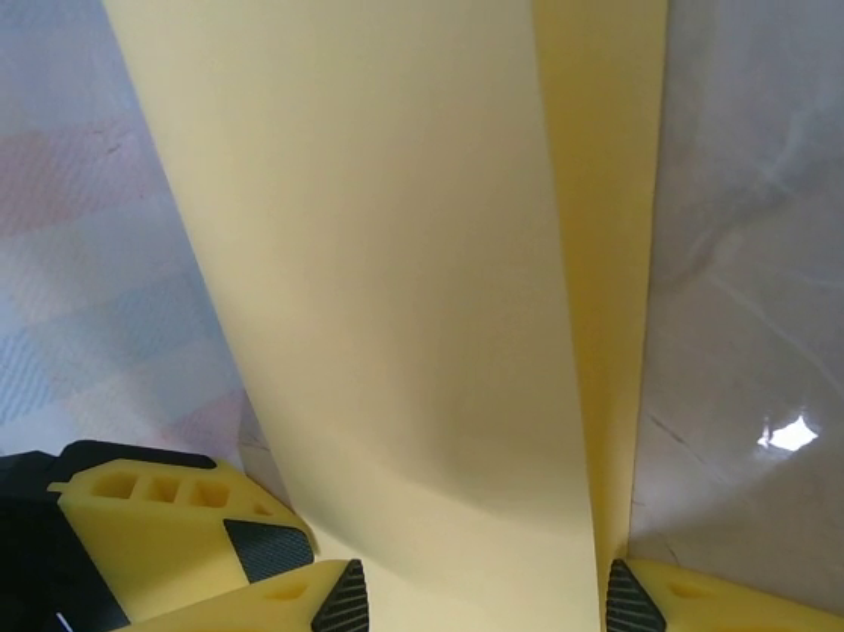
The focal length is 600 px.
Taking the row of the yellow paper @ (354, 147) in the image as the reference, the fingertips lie below it.
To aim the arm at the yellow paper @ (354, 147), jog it 1.9 centimeters to the left and 6.3 centimeters up.
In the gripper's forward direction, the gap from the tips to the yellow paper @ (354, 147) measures 2.1 centimeters.
